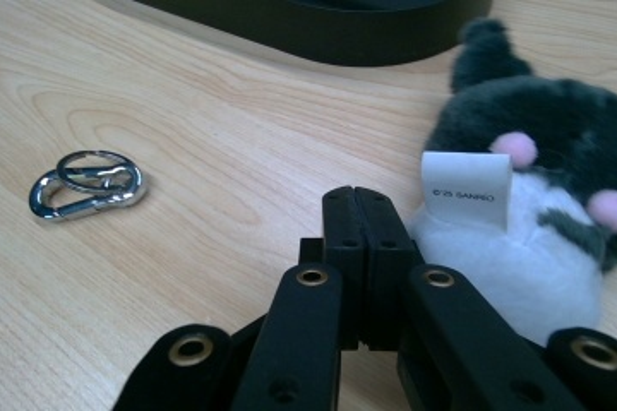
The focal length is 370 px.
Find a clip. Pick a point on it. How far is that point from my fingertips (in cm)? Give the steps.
Where the fingertips would meet: pixel (351, 227), depth ≈ 11.2 cm
Clip: pixel (113, 184), depth ≈ 15.5 cm
Ahead = object depth - fingertip depth = 15.5 - 11.2 = 4.3 cm
Right of the fingertips ≈ -9.5 cm
Down from the fingertips ≈ -1.5 cm
Total distance = √(ahead² + right² + down²) = √(4.3² + (-9.5)² + (-1.5)²) = 10.5 cm
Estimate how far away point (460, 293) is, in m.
0.07
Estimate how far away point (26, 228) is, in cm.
15.3
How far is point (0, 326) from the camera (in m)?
0.13
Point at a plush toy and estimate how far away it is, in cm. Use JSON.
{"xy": [599, 158], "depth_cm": 10.7}
